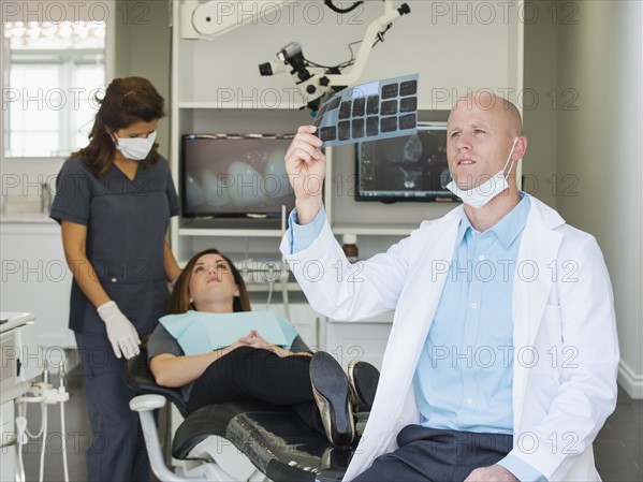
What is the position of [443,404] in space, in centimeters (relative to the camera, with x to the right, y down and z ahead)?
(24, 31, 181)

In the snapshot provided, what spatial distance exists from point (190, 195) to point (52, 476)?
1.26 metres

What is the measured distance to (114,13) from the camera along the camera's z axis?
218 inches

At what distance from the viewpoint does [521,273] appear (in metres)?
1.76

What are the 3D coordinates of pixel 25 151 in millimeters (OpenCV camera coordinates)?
(-1728, -520, 5497)

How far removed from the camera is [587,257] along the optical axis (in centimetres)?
176

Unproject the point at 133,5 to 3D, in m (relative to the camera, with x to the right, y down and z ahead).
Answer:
(-1.23, -1.54, 6.17)

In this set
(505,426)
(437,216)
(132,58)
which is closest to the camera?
(505,426)

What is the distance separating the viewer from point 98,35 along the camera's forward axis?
5442 mm

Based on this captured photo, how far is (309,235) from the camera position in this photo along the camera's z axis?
1.78m

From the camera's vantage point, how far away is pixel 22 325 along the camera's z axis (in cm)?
218

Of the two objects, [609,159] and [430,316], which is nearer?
[430,316]

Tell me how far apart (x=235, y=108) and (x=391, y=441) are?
238 cm

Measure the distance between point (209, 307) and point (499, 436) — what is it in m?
1.23

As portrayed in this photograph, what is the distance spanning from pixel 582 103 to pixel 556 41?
111cm

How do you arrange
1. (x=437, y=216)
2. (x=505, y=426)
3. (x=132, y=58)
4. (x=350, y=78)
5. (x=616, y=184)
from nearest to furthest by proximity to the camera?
(x=505, y=426) → (x=350, y=78) → (x=437, y=216) → (x=616, y=184) → (x=132, y=58)

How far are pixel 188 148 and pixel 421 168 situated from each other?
0.97 m

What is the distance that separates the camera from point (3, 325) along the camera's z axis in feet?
6.83

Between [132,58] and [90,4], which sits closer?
[90,4]

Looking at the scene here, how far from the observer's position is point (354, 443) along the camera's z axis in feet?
6.64

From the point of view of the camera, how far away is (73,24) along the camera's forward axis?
5458 millimetres

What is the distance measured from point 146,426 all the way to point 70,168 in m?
0.77

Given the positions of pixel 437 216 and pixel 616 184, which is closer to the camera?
pixel 437 216
